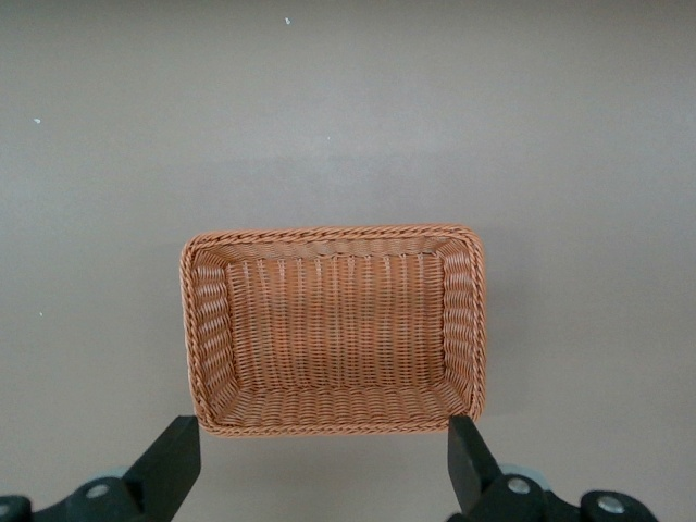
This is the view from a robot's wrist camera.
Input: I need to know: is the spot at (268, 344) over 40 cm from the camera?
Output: yes
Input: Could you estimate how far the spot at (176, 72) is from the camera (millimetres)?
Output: around 513 mm
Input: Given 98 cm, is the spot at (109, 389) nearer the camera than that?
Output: yes
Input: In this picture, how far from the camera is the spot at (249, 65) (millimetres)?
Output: around 512 mm
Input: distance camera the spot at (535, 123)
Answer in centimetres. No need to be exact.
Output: around 52 cm
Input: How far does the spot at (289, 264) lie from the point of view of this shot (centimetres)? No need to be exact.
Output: around 53 cm
